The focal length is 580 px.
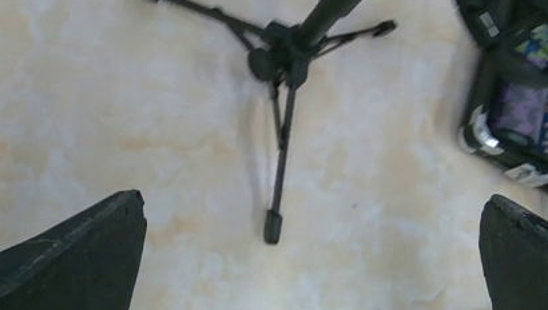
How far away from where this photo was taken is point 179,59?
1.301 ft

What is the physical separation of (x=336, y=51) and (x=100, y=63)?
0.170 m

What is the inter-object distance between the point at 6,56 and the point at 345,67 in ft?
0.757

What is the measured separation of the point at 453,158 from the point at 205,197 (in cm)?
19.7

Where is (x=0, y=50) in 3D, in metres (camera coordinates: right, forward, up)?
(-0.169, 0.363, 0.065)

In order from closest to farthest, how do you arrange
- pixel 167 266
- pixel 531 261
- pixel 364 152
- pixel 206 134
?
pixel 531 261 < pixel 167 266 < pixel 206 134 < pixel 364 152

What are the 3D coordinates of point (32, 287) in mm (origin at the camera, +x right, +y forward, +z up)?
(-38, 94, -21)

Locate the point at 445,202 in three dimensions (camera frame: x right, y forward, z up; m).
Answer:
(0.131, 0.433, -0.036)

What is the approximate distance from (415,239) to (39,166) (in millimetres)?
257

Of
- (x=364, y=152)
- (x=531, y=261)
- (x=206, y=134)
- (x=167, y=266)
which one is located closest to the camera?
(x=531, y=261)

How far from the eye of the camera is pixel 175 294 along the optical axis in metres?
0.361

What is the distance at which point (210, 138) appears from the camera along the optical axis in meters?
0.390

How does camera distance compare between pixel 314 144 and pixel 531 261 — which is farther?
pixel 314 144

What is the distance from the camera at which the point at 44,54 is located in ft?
1.215

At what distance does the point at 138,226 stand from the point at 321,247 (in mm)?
257

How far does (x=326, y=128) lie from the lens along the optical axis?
16.41 inches

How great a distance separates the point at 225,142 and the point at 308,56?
0.087 metres

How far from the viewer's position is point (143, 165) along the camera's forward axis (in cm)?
37.2

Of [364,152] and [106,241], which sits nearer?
[106,241]

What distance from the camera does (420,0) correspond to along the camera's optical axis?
0.470m

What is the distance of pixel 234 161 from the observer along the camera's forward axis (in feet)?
1.283

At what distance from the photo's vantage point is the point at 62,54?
37.4cm

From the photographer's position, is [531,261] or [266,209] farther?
[266,209]
